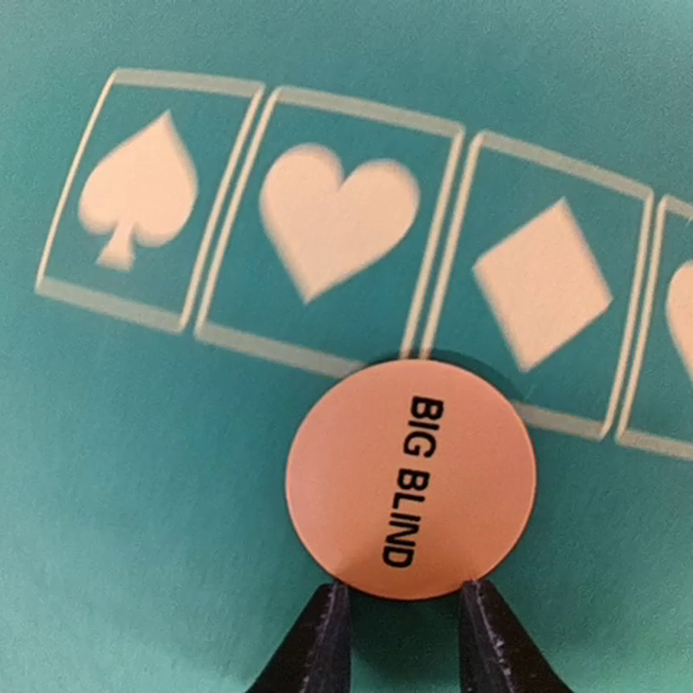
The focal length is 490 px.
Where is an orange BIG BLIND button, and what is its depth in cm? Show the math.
Location: (412, 475)
Endpoints: (301, 424), (520, 534)
Apparent size = sqrt((520 - 301)^2 + (534 - 424)^2) = 245 px
Real size: about 4.8 cm
Distance from the camera = focal length * real size / apparent size = 490 * 4.8 / 245 = 9.6 cm
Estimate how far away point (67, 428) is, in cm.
9.3
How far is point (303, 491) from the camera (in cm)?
8.9
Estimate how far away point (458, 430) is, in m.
0.09
